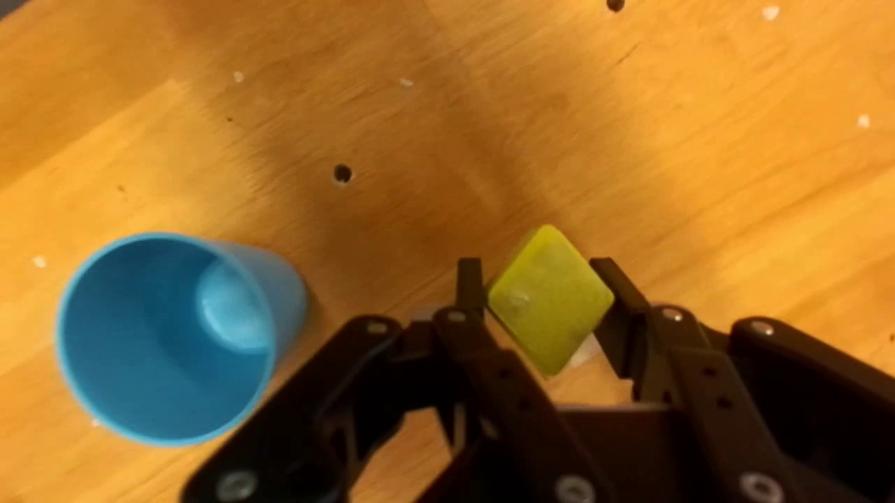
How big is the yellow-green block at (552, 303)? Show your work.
Real span ≈ 3.1 cm
Edge pixels: (513, 258), (583, 339)
Apparent span = √((583 - 513)² + (339 - 258)²) = 107 px
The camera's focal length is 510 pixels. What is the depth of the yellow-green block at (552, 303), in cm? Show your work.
Distance from the camera = focal length × real span / apparent span = 510 × 3.1 / 107 = 14.8 cm
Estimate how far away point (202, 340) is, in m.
0.246
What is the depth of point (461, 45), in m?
0.253
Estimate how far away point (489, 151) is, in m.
0.255
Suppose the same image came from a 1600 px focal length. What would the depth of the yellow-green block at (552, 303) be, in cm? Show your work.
Distance from the camera = focal length × real span / apparent span = 1600 × 3.1 / 107 = 46.4 cm
